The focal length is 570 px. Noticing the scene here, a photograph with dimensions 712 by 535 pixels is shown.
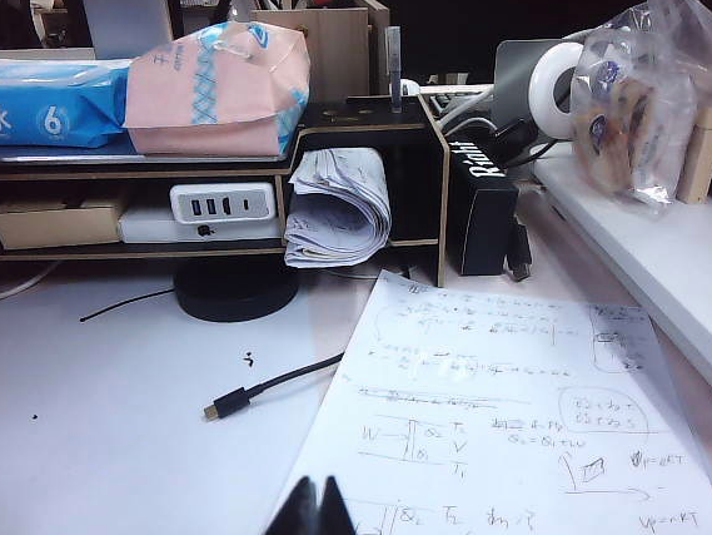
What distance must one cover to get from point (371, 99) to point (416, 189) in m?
0.113

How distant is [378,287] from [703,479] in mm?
263

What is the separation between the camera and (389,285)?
1.579 feet

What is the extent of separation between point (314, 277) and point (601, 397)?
250mm

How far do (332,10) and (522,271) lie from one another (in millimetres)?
311

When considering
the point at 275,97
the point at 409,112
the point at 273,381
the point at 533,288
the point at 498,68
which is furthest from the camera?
the point at 498,68

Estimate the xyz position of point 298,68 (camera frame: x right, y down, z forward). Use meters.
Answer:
(-0.048, -0.166, 0.476)

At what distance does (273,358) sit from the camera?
39.7 cm

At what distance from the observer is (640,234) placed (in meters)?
0.424

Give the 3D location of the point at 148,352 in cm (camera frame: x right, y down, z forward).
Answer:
(-14.6, 6.0, 40.8)

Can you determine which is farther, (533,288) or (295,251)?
(533,288)

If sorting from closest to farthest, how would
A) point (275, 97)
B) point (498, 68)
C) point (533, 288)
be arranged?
point (275, 97) → point (533, 288) → point (498, 68)

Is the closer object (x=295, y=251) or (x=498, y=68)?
(x=295, y=251)

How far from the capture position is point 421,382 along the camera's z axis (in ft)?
1.209

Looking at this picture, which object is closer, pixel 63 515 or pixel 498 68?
pixel 63 515

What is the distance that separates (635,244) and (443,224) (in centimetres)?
14.1

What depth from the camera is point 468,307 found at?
0.447 m

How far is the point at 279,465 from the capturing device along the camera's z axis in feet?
1.026

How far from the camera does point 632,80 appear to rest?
0.432 meters

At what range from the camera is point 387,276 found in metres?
0.494

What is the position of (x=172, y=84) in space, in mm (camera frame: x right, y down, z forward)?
(-125, -124, 392)

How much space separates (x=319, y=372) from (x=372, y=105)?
0.285 meters

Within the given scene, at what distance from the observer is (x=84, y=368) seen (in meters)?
0.394
